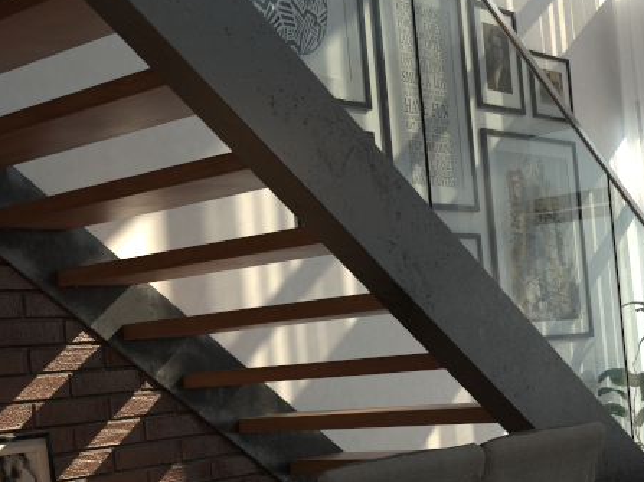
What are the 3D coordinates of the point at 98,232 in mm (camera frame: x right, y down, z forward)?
(-712, -28, 4051)

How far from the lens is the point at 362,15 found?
3.31m

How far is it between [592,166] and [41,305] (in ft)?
5.95

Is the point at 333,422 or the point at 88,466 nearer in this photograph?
the point at 88,466

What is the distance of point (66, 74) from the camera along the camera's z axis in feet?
13.2

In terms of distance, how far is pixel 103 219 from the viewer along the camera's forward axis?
3741 millimetres

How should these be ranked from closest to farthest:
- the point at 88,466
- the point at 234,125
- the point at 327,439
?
the point at 234,125
the point at 88,466
the point at 327,439

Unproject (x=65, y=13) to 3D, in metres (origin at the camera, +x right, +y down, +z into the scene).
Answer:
(-0.57, -0.51, 2.86)

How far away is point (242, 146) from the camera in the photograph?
2.91 meters

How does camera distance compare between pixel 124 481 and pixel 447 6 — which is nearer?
pixel 447 6

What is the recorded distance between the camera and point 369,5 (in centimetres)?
334

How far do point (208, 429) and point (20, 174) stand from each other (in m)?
1.11

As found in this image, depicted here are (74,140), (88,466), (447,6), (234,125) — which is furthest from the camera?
(88,466)

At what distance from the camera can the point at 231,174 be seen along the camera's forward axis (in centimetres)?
312

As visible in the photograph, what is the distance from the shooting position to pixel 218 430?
4343mm

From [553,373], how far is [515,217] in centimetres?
47

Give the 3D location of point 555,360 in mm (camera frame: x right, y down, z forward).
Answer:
(683, 352, 3775)

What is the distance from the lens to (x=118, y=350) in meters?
4.04

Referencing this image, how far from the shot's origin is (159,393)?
4.17 meters

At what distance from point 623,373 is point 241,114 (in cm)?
192

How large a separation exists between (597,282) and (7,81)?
195 centimetres

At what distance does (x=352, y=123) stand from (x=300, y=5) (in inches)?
12.1

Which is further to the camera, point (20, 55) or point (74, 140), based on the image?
point (74, 140)
